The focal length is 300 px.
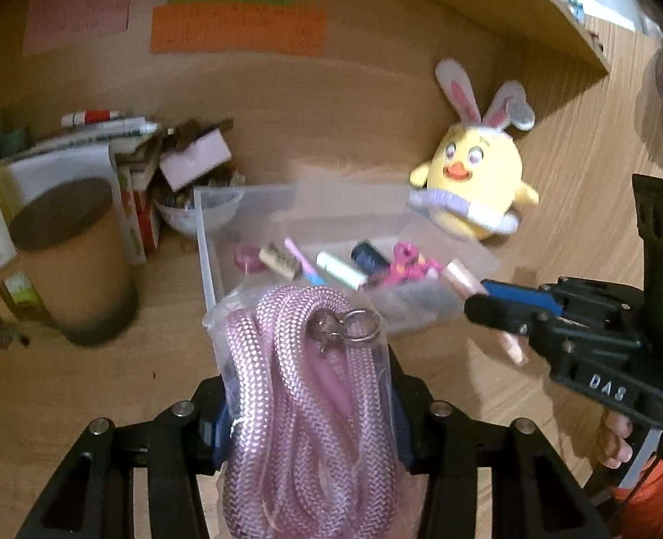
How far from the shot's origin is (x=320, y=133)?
0.379 meters

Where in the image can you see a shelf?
(569, 33)

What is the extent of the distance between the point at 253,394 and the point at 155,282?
23.6 centimetres

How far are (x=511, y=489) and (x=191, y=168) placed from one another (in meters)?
0.329

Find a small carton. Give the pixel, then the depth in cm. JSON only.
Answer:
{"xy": [197, 158], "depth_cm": 26.7}

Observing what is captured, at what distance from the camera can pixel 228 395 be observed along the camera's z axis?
0.080 meters

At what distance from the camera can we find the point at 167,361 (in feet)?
0.652

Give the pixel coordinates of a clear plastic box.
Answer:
(212, 255)

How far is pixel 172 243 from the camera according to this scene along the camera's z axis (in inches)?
12.03

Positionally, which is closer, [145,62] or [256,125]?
[145,62]

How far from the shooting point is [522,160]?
1.284 ft

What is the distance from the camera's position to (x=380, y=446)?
0.250ft

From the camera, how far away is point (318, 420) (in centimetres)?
7.9

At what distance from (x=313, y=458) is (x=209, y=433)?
3.1 centimetres

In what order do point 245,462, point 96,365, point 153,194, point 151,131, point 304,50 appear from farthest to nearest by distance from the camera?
point 304,50, point 153,194, point 151,131, point 96,365, point 245,462

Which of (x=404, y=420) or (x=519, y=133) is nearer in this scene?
(x=404, y=420)

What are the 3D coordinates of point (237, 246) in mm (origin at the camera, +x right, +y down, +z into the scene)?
(-101, -25, 309)

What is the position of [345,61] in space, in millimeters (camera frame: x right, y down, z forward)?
(22, -273, 319)

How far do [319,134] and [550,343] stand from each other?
368 millimetres

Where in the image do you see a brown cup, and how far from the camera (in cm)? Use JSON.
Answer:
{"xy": [72, 255], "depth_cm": 13.6}

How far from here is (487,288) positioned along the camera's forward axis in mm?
169
